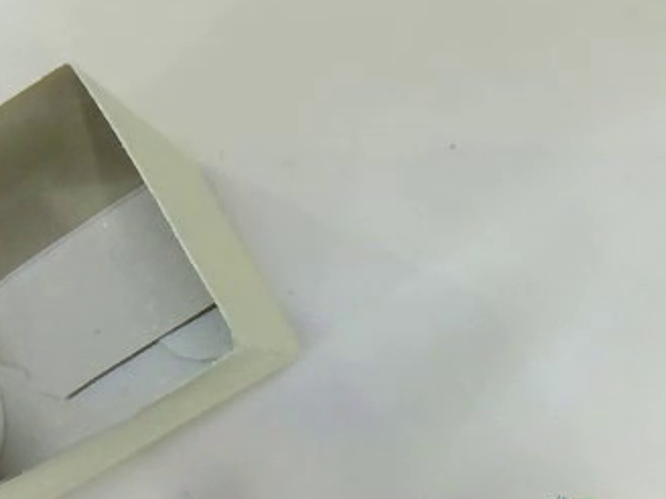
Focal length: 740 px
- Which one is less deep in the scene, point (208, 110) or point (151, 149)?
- point (151, 149)
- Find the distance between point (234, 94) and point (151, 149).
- 83 millimeters
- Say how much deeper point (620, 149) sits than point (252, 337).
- 54 millimeters
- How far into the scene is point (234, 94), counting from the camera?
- 264 millimeters
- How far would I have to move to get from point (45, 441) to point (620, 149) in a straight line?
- 229 millimeters
